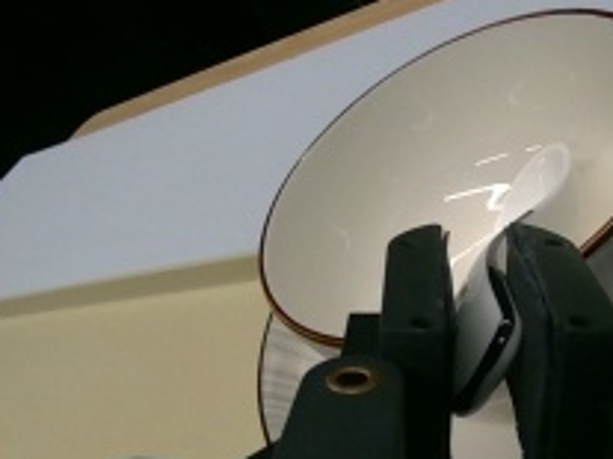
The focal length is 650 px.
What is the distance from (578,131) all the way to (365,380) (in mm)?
131

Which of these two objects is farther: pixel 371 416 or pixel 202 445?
pixel 202 445

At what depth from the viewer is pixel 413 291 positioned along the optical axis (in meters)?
0.086

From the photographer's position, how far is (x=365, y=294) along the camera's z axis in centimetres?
18.0

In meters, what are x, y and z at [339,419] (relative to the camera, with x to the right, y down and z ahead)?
(0.003, 0.019, 0.063)

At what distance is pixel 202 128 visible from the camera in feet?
1.643

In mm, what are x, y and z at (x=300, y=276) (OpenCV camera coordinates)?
(-1, 13, 173)

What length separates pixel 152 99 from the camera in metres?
0.693

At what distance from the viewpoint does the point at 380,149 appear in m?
0.203

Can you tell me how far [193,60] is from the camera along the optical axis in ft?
4.968

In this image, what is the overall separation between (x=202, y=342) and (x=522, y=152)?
6.95 inches

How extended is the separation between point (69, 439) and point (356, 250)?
19.5cm

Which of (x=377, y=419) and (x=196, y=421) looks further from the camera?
(x=196, y=421)

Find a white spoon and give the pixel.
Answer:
(481, 315)

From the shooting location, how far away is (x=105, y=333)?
361 mm

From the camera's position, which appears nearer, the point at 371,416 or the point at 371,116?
the point at 371,416

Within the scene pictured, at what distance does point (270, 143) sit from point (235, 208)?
57mm

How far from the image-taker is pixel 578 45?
6.50 inches

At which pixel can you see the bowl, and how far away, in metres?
(490,149), 0.193 metres
